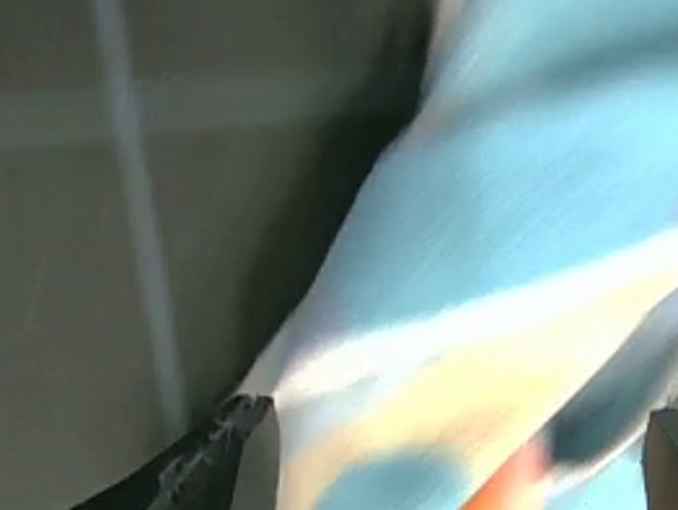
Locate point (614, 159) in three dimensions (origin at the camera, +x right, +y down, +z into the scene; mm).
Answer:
(64, -22, 232)

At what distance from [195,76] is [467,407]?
0.324ft

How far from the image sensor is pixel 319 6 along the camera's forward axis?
0.24m

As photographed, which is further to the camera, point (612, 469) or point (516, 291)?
point (612, 469)

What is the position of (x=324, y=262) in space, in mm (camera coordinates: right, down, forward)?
(-3, 2, 235)

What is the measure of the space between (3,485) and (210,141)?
0.10 metres

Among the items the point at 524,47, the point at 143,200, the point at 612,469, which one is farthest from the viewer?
the point at 612,469

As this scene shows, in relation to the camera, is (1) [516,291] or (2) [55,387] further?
(2) [55,387]

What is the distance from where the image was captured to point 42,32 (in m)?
0.23

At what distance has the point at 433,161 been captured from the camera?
0.22 metres

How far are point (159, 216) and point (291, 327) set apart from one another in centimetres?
4.1

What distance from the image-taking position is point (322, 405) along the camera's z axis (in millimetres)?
235

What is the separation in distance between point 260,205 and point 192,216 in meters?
0.02

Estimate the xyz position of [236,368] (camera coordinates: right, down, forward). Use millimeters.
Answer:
(-26, 30, 267)

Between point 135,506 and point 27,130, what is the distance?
147 millimetres

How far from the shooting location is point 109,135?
0.24 metres

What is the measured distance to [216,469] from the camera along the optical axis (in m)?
0.12

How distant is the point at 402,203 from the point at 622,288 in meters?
0.06

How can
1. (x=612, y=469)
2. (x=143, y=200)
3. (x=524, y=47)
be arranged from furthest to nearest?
(x=612, y=469) → (x=143, y=200) → (x=524, y=47)

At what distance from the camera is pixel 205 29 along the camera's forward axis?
234 millimetres

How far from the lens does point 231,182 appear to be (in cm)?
24.8

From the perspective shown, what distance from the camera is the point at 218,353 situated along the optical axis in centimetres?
26.4
